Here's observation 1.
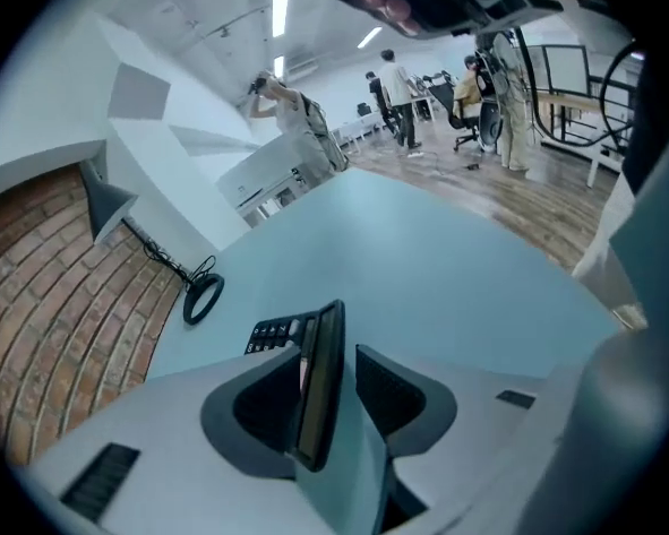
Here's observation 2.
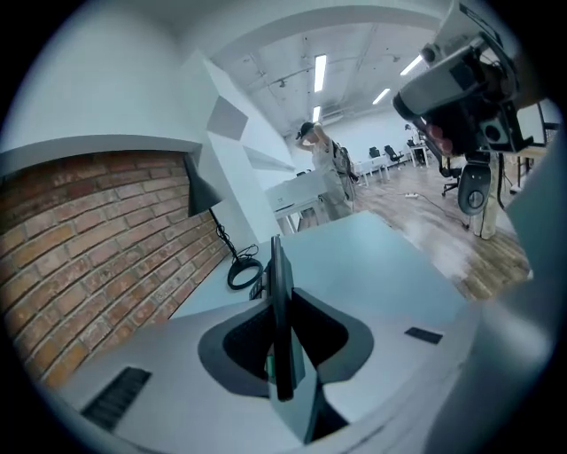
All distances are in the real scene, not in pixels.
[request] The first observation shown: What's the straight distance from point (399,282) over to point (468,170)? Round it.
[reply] It's about 229 cm.
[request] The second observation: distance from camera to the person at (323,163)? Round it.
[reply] That's 143 cm.
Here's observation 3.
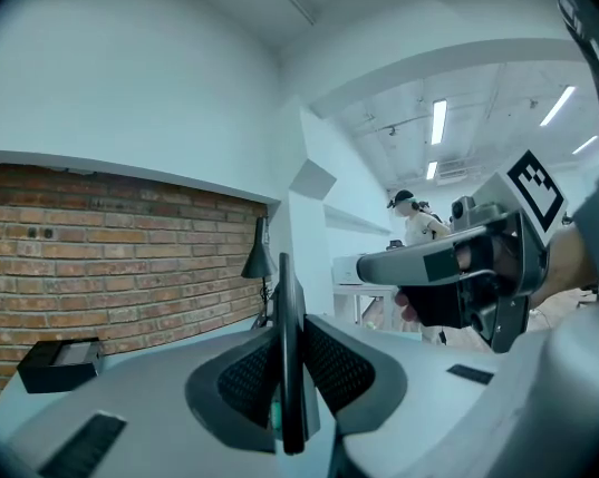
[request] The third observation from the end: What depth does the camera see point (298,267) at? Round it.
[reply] 27 cm or so.
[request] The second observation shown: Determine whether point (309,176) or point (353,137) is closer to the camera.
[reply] I'd say point (309,176).
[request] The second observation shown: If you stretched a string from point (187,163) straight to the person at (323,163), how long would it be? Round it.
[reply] That's roughly 139 cm.
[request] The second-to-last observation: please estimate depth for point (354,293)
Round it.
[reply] 23 cm.
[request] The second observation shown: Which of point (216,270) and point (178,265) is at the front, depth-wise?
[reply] Closer: point (178,265)
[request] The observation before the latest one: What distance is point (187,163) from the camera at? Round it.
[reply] Roughly 40 cm from the viewpoint.
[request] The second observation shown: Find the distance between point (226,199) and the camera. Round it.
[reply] Looks like 70 cm.
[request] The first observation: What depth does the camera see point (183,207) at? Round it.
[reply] Its depth is about 48 cm.
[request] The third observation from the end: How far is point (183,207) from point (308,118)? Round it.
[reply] It comes to 124 cm.
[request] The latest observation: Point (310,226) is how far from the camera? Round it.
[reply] Depth: 106 cm.
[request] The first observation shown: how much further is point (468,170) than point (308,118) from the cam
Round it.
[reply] I'd say 40 cm.
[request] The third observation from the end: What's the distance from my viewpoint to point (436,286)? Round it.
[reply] Looks like 15 cm.
